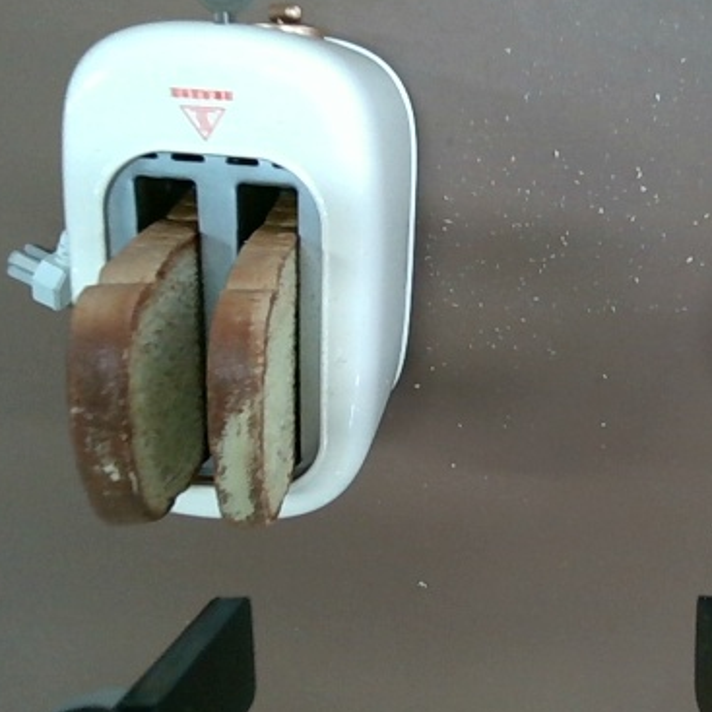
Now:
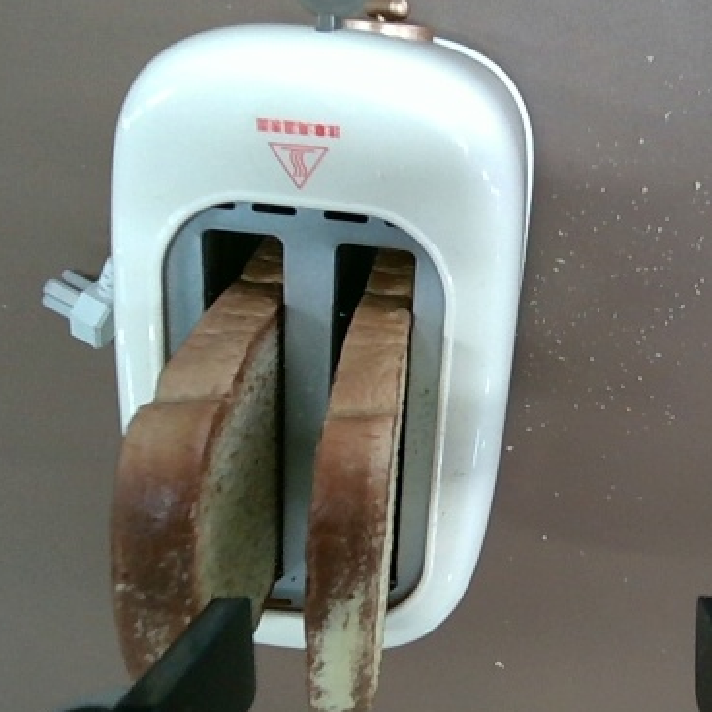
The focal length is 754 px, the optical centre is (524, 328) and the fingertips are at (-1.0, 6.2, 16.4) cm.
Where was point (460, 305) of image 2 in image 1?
[332, 225]
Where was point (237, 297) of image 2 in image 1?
[163, 227]
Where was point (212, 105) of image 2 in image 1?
[136, 79]
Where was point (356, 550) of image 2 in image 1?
[242, 375]
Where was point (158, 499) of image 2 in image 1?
[100, 347]
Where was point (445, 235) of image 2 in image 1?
[318, 172]
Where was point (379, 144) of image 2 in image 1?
[262, 104]
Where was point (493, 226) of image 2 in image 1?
[356, 165]
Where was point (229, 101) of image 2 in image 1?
[150, 76]
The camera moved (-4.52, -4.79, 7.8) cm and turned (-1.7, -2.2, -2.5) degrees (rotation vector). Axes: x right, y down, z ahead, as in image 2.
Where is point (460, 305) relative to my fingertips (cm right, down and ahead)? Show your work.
In image 1: (332, 225)
Lens distortion: small
Corrected for the turn = (332, 225) rotated by (1.7, 2.2, 2.5) degrees = (367, 196)
Shift in y = 196 − 305 = -109 px
Pixels from centre = 196 − 328 = -132 px
Depth = (focal length × move down − pixels from centre × move ahead) ÷ shift = (754 × (-4.79) − (-132) × 7.8) ÷ (-109) = (-3611.66 − (-1029.6)) ÷ (-109) = -2582.06 ÷ (-109) = 23.7 cm
Right of the camera = (x − centre x) × depth ÷ focal length = (460 − 524) × 23.7 ÷ 754 = -2.0 cm
Down from the camera = (y − centre y) × depth ÷ focal length = (305 − 328) × 23.7 ÷ 754 = -0.7 cm
From the fingertips = (right, down, depth) − fingertips = (-2.0, -0.7, 23.7) − (-1.0, 6.2, 16.4) = (-1.0, -6.9, 7.3) cm
Between the fingers? no
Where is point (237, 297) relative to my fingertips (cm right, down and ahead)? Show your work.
In image 1: (163, 227)
Lens distortion: small
Corrected for the turn = (163, 227) rotated by (1.7, 2.2, 2.5) degrees = (202, 191)
Shift in y = 191 − 297 = -106 px
Pixels from centre = 191 − 328 = -137 px
Depth = (focal length × move down − pixels from centre × move ahead) ÷ shift = (754 × (-4.79) − (-137) × 7.8) ÷ (-106) = (-3611.66 − (-1068.6)) ÷ (-106) = -2543.06 ÷ (-106) = 24.0 cm
Right of the camera = (x − centre x) × depth ÷ focal length = (237 − 524) × 24.0 ÷ 754 = -9.1 cm
Down from the camera = (y − centre y) × depth ÷ focal length = (297 − 328) × 24.0 ÷ 754 = -1.0 cm
From the fingertips = (right, down, depth) − fingertips = (-9.1, -1.0, 24.0) − (-1.0, 6.2, 16.4) = (-8.1, -7.2, 7.6) cm
Between the fingers? no
